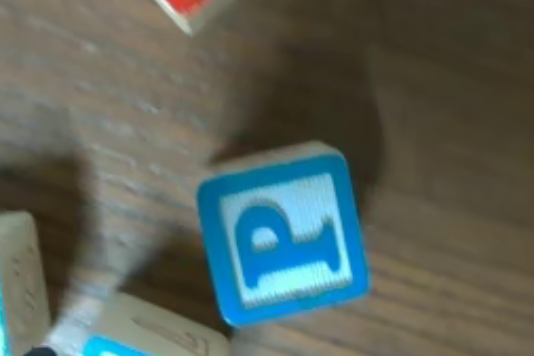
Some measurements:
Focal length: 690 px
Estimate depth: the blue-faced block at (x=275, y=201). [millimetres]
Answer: 132 mm
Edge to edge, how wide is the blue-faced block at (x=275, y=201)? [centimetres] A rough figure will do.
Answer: 3 cm
